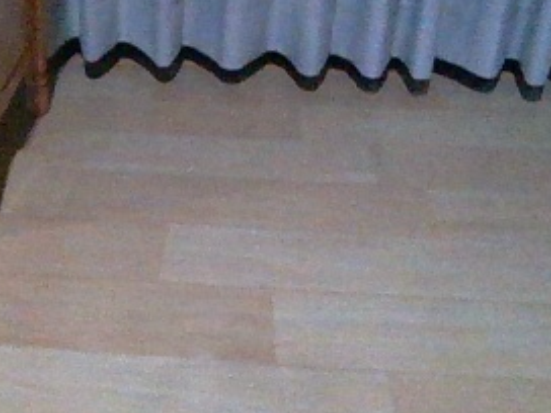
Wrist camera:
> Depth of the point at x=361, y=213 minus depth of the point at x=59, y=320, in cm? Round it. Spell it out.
twenty-four centimetres
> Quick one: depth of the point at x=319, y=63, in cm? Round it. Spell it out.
one hundred forty-three centimetres
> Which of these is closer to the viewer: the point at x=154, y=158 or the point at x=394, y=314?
the point at x=394, y=314
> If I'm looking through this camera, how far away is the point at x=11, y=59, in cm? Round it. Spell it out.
one hundred five centimetres
